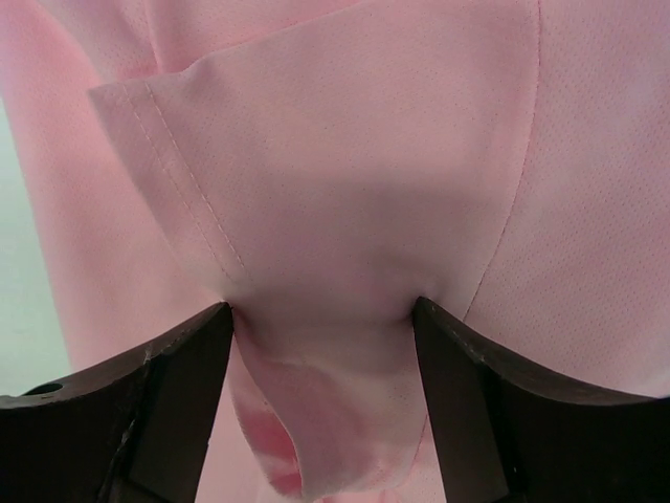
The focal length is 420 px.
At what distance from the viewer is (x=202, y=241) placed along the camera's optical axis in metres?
0.14

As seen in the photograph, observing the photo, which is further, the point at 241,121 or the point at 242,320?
the point at 242,320

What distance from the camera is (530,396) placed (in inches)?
2.48

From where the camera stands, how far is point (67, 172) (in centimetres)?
14.7

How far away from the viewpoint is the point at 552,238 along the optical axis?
126mm

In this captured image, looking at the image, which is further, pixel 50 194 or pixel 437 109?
pixel 50 194

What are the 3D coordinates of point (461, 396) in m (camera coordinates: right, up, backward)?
(0.028, -0.032, -0.094)

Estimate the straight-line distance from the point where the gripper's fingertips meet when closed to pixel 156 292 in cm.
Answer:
6.5

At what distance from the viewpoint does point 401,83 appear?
120mm

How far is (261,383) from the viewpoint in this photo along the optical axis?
0.518 ft

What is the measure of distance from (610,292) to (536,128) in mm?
57

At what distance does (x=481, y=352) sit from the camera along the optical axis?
94 millimetres

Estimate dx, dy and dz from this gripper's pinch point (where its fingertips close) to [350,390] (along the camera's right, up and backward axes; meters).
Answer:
(0.010, -0.033, -0.009)

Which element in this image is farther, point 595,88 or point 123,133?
point 123,133

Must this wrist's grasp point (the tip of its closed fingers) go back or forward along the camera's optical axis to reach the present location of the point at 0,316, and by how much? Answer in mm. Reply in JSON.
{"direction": "forward", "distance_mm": 36}

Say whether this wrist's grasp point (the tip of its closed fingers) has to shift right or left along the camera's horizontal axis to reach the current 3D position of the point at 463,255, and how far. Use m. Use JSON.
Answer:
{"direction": "right", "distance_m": 0.045}

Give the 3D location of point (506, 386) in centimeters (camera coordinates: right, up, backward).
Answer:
(3.0, -2.3, -7.3)

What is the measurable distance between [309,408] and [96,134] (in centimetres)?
12.7

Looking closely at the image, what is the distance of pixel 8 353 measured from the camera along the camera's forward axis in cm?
19.2

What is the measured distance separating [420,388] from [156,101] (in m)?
0.14

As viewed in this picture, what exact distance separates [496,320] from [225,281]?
9.3 centimetres

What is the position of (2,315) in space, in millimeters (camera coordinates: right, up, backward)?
(-151, -28, -185)

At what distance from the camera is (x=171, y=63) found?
128 millimetres
